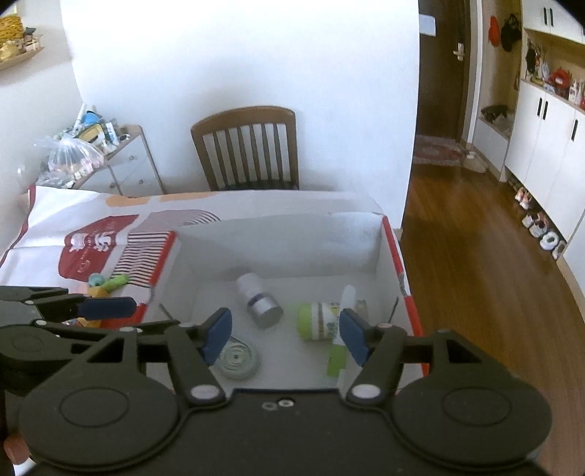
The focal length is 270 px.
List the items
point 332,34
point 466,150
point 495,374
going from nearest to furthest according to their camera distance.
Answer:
point 495,374, point 332,34, point 466,150

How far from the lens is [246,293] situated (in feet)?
1.13

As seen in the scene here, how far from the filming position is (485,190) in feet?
5.90

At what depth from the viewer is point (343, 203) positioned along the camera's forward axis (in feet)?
1.71

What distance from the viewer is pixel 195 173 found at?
1.32 m

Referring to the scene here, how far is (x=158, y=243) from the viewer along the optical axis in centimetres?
49.0

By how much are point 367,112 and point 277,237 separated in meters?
0.94

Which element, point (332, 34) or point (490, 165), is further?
point (490, 165)

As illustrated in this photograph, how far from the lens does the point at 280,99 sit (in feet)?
3.34

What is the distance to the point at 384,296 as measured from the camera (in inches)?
12.79

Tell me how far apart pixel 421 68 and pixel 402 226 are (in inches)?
67.46

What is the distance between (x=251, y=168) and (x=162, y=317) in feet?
3.48

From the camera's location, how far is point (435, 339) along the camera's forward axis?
0.08 metres

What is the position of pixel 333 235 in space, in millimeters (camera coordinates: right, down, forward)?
(61, -19, 350)

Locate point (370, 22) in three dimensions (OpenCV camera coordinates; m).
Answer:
(0.322, -0.870, 0.733)

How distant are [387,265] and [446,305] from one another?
1.12 m

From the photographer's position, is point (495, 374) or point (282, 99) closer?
point (495, 374)

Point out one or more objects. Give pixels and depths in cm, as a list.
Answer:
- silver cap [258, 298]: 33.4 cm
- white cardboard box [278, 234]: 35.4 cm
- green-capped jar [316, 320]: 30.1 cm
- pale green correction tape dispenser [238, 361]: 30.2 cm
